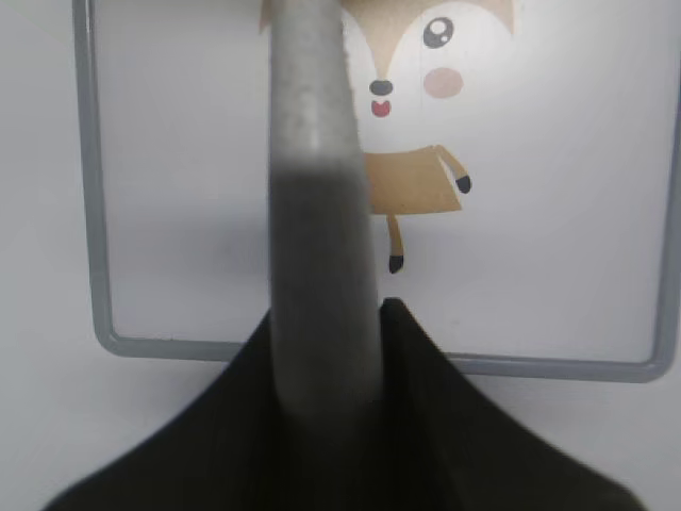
**In this photo, does the surface at 554,201 lie less than 10 centimeters from the point the shot was taken from?
Options: No | Yes**
No

**What's the as-the-crow-flies distance from the surface at 34,338 to the surface at 645,464?
Options: 12.1 centimeters | 25.6 centimeters**
25.6 centimeters

**In terms of depth, which comes first from the camera: the surface at 435,131 or the surface at 34,338?
Options: the surface at 435,131 | the surface at 34,338**
the surface at 435,131

